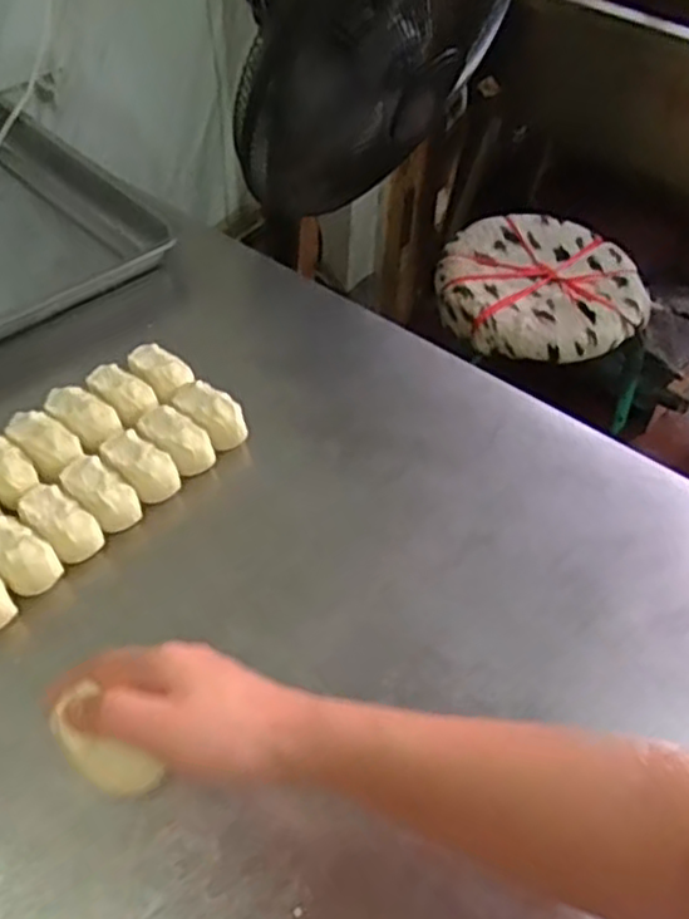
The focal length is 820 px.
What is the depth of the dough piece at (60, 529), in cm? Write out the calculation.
Edges: (28, 491), (93, 555)
Real size ≈ 7.7 cm
Size in the image = √((93 - 28)² + (555 - 491)²) = 91 px
Depth = focal length × real size / size in the image = 820 × 7.7 / 91 = 69.4 cm
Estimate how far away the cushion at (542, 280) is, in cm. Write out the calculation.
Edges: (434, 291), (649, 292)
Real size ≈ 33.3 cm
Size in the image = √((649 - 434)² + (292 - 291)²) = 215 px
Depth = focal length × real size / size in the image = 820 × 33.3 / 215 = 127.0 cm
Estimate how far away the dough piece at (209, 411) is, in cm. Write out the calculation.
Edges: (186, 384), (243, 443)
Real size ≈ 8.0 cm
Size in the image = √((243 - 186)² + (443 - 384)²) = 82 px
Depth = focal length × real size / size in the image = 820 × 8.0 / 82 = 80.0 cm
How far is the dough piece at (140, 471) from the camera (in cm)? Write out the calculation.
Edges: (114, 435), (173, 496)
Real size ≈ 7.5 cm
Size in the image = √((173 - 114)² + (496 - 435)²) = 85 px
Depth = focal length × real size / size in the image = 820 × 7.5 / 85 = 72.4 cm
